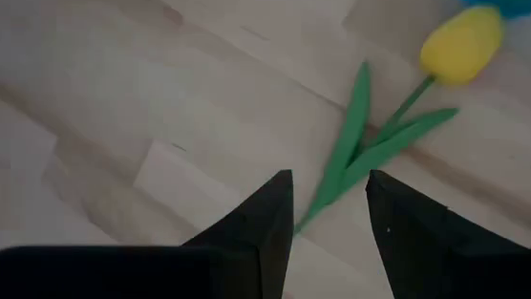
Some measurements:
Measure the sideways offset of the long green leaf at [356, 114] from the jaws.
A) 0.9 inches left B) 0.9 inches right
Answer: B
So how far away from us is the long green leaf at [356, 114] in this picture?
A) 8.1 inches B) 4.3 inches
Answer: A
